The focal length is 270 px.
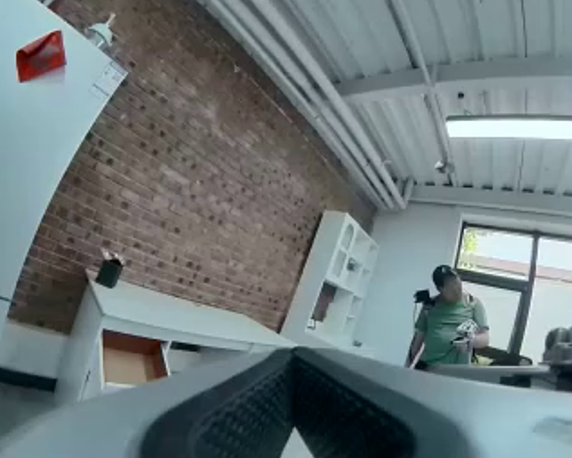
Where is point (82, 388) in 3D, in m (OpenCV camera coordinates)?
(-0.813, 0.651, 0.859)

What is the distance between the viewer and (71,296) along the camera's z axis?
4.043 feet

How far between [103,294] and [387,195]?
3.066 m

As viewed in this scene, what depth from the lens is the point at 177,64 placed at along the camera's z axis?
147.3cm

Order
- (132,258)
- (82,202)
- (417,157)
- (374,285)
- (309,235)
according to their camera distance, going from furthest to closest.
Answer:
(374,285), (417,157), (309,235), (132,258), (82,202)

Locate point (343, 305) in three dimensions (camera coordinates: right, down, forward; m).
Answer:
(0.617, 0.826, 2.836)

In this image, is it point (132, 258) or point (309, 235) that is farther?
point (309, 235)

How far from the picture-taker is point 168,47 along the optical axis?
140.6 cm

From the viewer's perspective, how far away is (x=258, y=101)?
1.993 meters

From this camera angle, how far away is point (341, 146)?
8.617 feet

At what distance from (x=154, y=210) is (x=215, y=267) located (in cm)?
61.9

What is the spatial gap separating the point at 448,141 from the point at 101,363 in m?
2.986

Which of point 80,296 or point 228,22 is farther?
point 228,22

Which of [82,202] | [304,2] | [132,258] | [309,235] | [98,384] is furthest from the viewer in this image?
[309,235]

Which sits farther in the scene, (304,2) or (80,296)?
(304,2)

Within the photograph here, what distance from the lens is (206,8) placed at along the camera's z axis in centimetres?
151.9

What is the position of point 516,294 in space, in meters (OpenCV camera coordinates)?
(2.688, 0.799, 2.585)

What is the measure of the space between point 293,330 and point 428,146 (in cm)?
235.9

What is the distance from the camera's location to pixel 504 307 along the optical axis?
103.50 inches

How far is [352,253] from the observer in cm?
274.0

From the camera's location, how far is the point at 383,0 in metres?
1.414

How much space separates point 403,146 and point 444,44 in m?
1.382

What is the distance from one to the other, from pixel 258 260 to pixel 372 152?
1485mm
